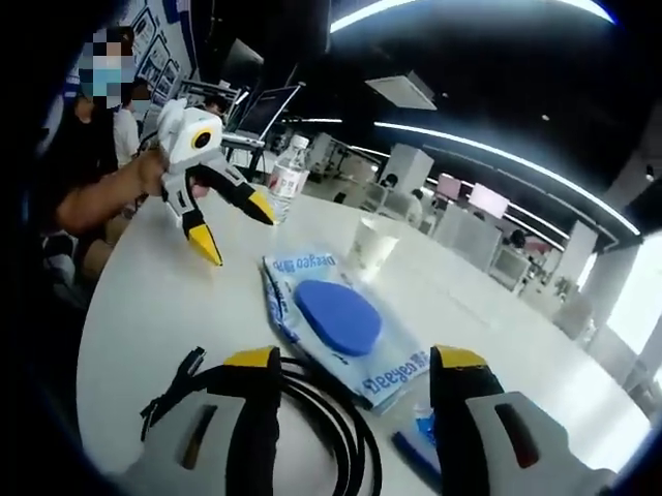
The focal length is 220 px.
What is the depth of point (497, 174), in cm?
426.0
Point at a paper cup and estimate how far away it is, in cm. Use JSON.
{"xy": [375, 238], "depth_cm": 31.6}
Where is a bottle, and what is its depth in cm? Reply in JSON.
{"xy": [288, 176], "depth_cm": 36.5}
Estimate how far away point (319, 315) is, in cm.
20.3
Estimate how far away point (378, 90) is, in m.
3.070
